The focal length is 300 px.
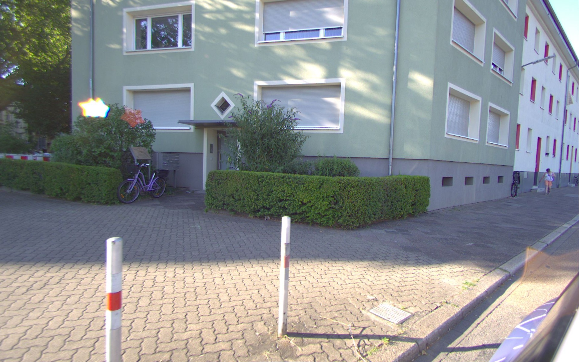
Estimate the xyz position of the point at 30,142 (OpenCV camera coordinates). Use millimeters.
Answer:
(-10792, -1435, 12686)

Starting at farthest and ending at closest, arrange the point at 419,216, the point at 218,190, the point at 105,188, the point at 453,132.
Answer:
the point at 453,132
the point at 419,216
the point at 105,188
the point at 218,190

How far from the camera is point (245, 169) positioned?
8010mm

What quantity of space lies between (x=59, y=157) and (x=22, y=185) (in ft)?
4.07

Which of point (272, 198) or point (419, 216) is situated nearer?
point (272, 198)

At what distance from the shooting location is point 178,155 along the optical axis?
11229 millimetres

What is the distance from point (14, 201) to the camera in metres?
7.79

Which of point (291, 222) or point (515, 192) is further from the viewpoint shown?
point (515, 192)

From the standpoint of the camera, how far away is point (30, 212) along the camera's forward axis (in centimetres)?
655

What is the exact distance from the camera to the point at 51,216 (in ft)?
20.5

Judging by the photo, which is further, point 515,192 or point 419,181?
point 515,192

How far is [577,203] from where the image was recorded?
1319 centimetres

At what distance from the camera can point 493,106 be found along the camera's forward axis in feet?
43.5

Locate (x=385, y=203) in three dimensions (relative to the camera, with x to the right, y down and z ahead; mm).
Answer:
(2398, 607, 7201)

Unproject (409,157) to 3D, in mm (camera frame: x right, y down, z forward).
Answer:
(3882, -601, 9386)

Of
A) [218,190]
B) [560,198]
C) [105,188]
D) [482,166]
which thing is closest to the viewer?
[218,190]

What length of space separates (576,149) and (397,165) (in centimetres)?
3346

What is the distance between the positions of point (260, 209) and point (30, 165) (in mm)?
7188

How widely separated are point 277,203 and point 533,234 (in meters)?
5.82

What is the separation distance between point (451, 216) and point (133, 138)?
394 inches

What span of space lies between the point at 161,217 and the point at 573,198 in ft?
64.6

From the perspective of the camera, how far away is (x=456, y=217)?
8.58m

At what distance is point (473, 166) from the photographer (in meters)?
11.5
